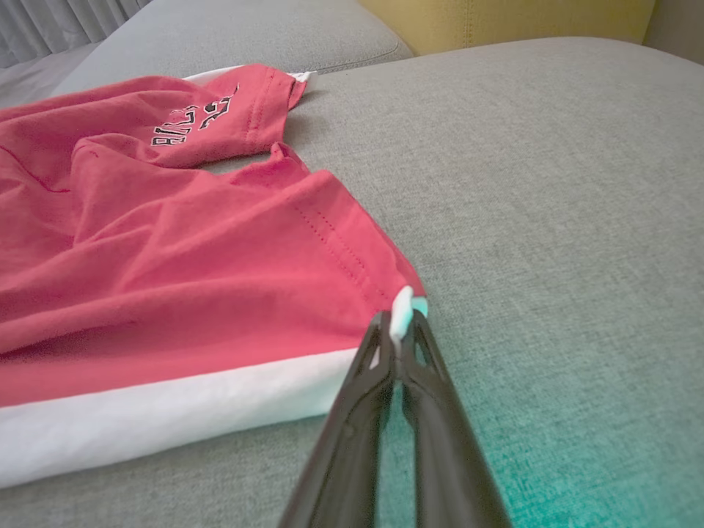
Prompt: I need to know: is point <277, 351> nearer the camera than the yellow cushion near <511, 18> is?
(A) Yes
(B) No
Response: A

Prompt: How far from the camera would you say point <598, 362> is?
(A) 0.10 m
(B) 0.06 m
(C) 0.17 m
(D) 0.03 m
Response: A

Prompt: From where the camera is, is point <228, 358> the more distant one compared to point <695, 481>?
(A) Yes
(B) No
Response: A

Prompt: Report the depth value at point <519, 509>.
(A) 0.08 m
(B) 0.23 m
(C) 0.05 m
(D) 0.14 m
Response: A

